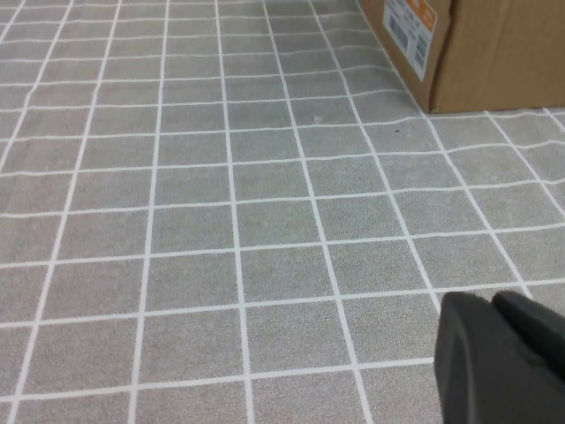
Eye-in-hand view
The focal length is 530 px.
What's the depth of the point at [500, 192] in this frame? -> That's 0.333 m.
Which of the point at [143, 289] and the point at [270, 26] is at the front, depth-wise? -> The point at [143, 289] is closer.
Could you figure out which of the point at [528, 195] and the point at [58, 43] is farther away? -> It would be the point at [58, 43].
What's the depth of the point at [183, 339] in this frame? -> Approximately 0.250 m.
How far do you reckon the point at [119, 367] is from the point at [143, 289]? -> approx 0.045 m
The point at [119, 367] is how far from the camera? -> 0.239 m from the camera.
